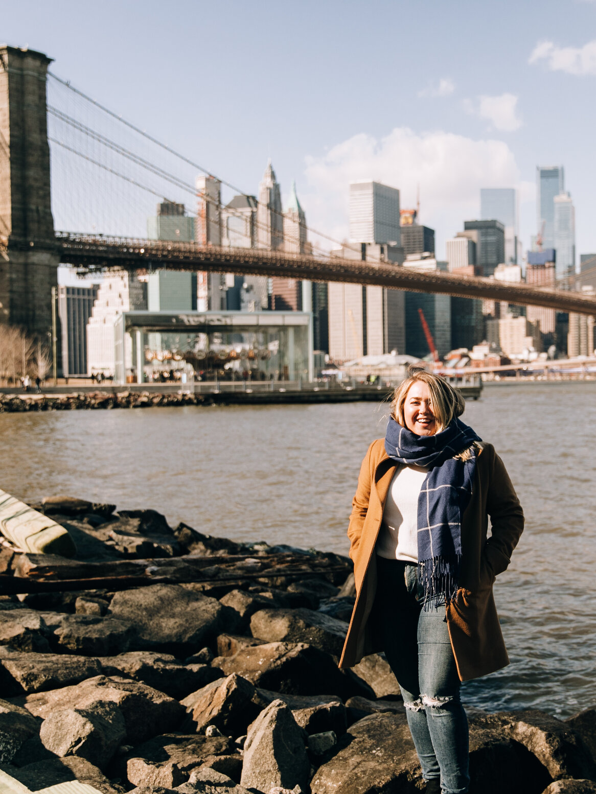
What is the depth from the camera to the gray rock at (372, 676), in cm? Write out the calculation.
Edge pixels: (364, 656), (398, 696)
Physical span across the line of sight ≈ 29.3 cm
Span in the image = √((398 - 364)² + (696 - 656)²) = 52 px
Focal length ≈ 910 px
Depth = focal length · physical span / span in the image = 910 · 29.3 / 52 = 512.8 cm
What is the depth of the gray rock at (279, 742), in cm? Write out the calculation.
Edge pixels: (268, 705), (267, 793)
Physical span across the line of sight ≈ 33.5 cm
Span in the image = √((268 - 267)² + (793 - 705)²) = 88 px
Depth = focal length · physical span / span in the image = 910 · 33.5 / 88 = 346.4 cm
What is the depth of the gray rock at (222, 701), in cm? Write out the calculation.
Edge pixels: (181, 703), (265, 703)
Physical span across the line of sight ≈ 35.7 cm
Span in the image = 265 - 181 = 84 px
Depth = focal length · physical span / span in the image = 910 · 35.7 / 84 = 386.8 cm
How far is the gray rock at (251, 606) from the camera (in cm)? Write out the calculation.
Edge pixels: (221, 605), (278, 605)
Physical span across the line of sight ≈ 37.3 cm
Span in the image = 278 - 221 = 57 px
Depth = focal length · physical span / span in the image = 910 · 37.3 / 57 = 595.5 cm
